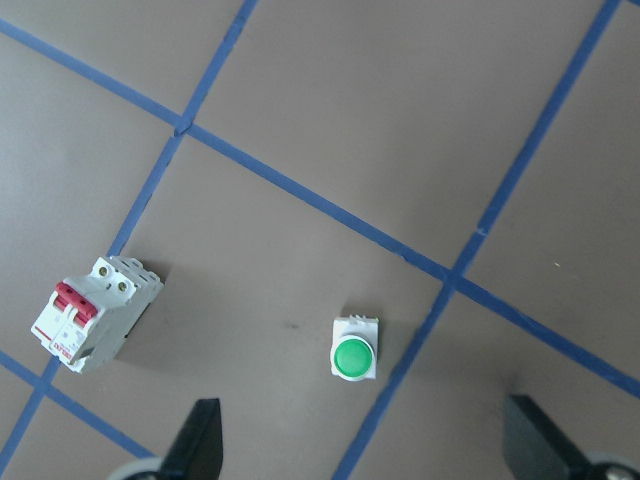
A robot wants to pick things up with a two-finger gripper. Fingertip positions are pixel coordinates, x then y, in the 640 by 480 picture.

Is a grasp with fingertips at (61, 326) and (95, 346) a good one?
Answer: No

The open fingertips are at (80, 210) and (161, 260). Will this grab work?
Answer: No

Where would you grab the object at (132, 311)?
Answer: [[54, 273], [137, 348]]

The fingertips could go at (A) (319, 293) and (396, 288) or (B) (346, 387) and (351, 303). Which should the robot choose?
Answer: B

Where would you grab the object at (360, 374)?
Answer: [[319, 341], [392, 349]]

